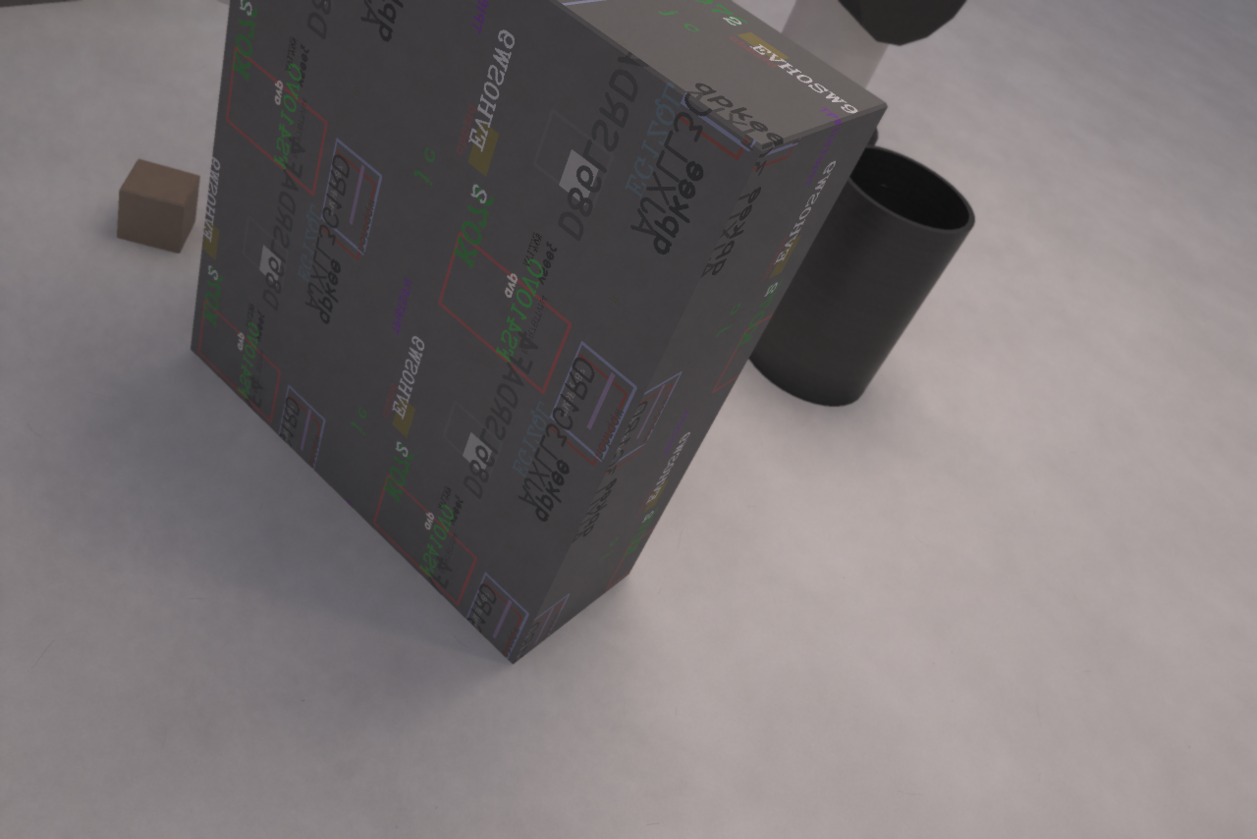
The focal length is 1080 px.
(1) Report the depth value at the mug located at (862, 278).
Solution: 18.7 in
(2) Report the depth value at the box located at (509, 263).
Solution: 11.4 in
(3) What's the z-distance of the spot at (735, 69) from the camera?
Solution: 10.1 in
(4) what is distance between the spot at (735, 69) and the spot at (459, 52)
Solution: 2.8 in
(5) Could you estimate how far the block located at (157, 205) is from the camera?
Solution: 16.8 in
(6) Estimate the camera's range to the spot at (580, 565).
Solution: 13.3 in
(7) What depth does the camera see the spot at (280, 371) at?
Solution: 14.7 in
